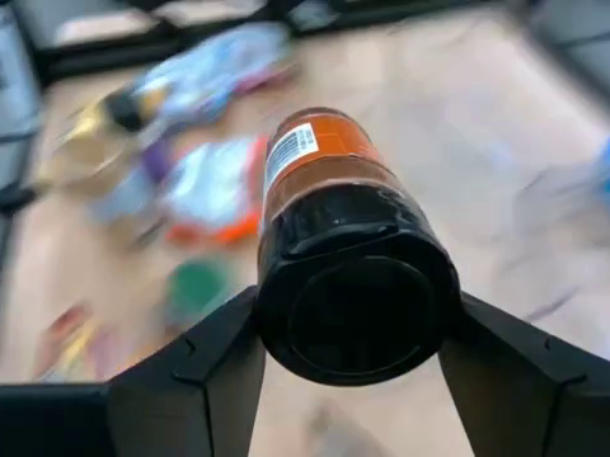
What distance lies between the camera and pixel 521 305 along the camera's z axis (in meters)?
0.370

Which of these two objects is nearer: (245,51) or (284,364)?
(284,364)

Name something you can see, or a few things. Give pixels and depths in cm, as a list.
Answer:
- jar (345,241): 8.1 cm

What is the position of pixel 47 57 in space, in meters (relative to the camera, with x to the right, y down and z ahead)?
(-0.372, -0.247, 0.598)

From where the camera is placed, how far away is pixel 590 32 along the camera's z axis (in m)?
2.089

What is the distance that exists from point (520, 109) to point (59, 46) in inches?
26.58

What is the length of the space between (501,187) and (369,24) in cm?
37.0

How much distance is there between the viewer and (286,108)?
21.77 inches

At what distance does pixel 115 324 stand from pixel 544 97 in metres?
0.585

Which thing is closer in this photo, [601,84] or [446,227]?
[446,227]

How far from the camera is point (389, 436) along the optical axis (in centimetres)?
31.0

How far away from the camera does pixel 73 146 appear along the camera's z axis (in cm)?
36.4

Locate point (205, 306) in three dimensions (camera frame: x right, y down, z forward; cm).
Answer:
(-6.4, 5.0, 26.6)

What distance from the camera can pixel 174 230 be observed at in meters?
0.422

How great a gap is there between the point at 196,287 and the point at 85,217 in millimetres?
253

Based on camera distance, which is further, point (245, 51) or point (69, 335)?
point (245, 51)

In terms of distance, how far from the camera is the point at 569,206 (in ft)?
1.433

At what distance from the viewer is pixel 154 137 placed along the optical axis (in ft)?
1.373
